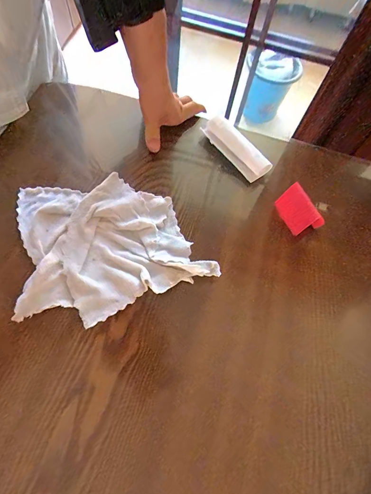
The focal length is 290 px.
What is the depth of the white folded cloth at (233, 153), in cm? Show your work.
Endpoints: (209, 119), (263, 176)
Actual size ≈ 12.4 cm
Apparent size = √((263 - 209)² + (176 - 119)²) = 79 px
Depth = focal length × actual size / apparent size = 290 × 12.4 / 79 = 45.5 cm
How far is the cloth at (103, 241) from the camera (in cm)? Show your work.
Endpoints: (31, 274), (220, 272)
Actual size ≈ 25.0 cm
Apparent size = √((220 - 31)² + (274 - 272)²) = 189 px
Depth = focal length × actual size / apparent size = 290 × 25.0 / 189 = 38.4 cm
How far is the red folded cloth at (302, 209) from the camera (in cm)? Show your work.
Endpoints: (289, 187), (317, 228)
Actual size ≈ 7.7 cm
Apparent size = √((317 - 289)² + (228 - 187)²) = 50 px
Depth = focal length × actual size / apparent size = 290 × 7.7 / 50 = 44.7 cm
